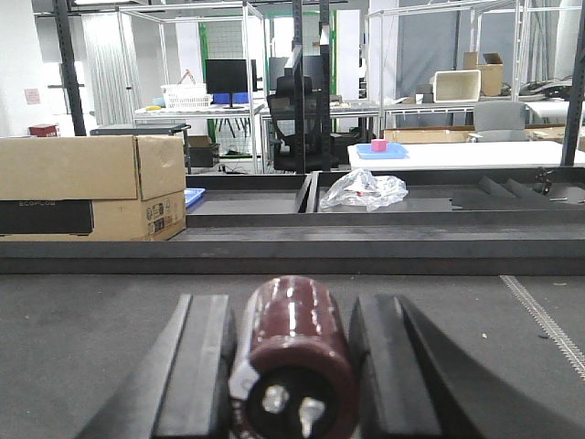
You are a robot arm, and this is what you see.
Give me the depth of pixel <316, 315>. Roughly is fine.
10cm
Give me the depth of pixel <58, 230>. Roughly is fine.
96cm
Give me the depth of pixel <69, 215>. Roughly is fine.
95cm
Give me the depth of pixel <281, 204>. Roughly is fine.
154cm
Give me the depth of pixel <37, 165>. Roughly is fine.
93cm
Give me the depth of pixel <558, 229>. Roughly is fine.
108cm
